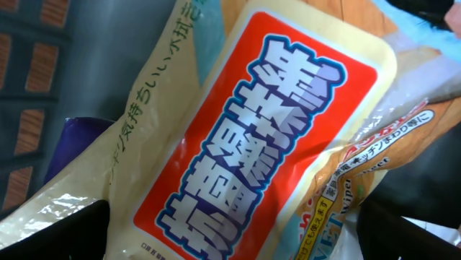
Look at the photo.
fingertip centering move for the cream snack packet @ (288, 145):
1.9 cm to the right / 3.5 cm up.
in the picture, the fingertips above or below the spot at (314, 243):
Above.
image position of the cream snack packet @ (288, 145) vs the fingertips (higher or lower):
Higher.
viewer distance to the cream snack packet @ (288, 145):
7.4 cm.
